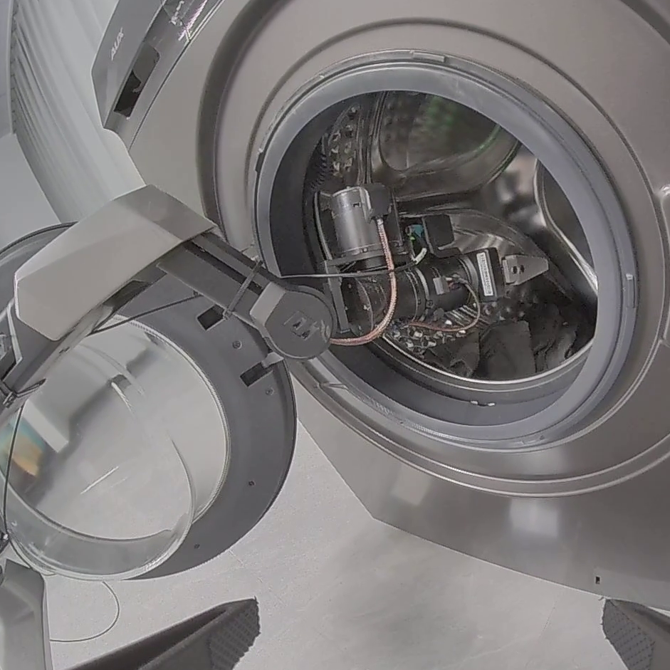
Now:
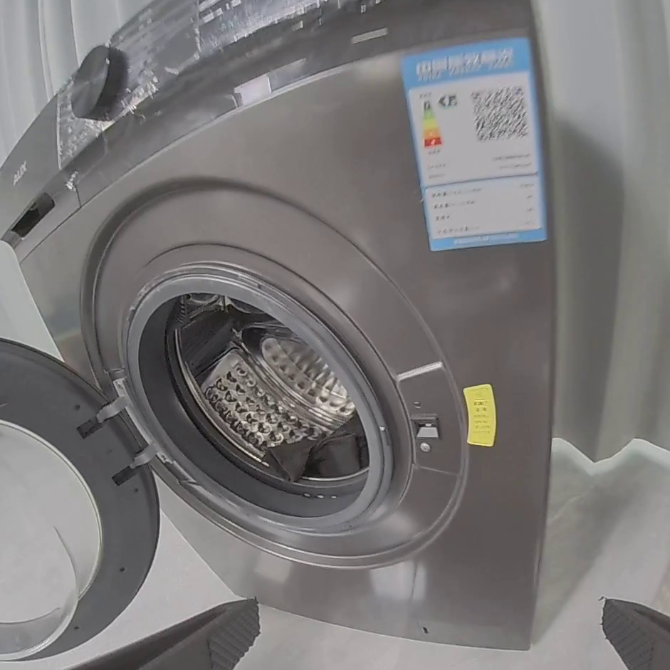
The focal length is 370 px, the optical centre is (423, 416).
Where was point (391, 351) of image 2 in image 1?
[657, 148]
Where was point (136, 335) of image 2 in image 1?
[266, 187]
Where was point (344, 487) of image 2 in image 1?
[526, 391]
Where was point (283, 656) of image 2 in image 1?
[422, 590]
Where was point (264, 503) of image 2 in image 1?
[423, 409]
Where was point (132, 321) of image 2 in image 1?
[260, 169]
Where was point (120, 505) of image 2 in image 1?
[250, 408]
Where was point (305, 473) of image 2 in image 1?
[473, 374]
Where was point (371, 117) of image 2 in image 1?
out of view
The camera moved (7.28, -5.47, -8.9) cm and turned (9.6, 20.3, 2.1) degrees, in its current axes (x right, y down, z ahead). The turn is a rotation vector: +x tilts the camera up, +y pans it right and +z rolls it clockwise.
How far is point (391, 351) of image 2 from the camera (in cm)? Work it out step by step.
Same point in image 1: (657, 148)
Lens distortion: too large to triangulate
Estimated depth ≈ 26.2 cm
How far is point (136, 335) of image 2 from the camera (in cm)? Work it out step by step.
Same point in image 1: (266, 187)
Lens distortion: too large to triangulate
Estimated depth ≈ 31.3 cm
